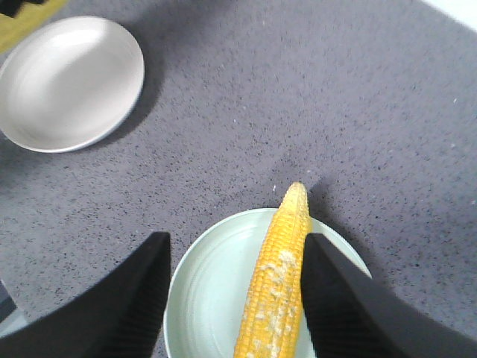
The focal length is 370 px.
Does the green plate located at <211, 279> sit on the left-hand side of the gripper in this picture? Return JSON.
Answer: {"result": true}
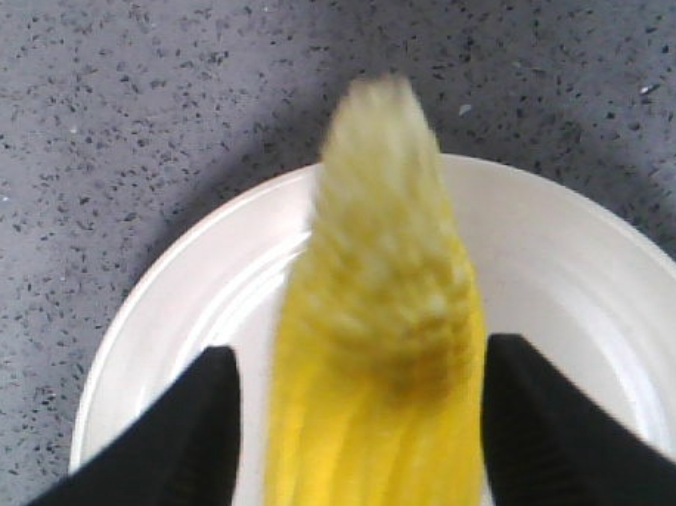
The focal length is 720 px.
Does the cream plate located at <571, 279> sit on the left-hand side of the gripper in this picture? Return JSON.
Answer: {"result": false}
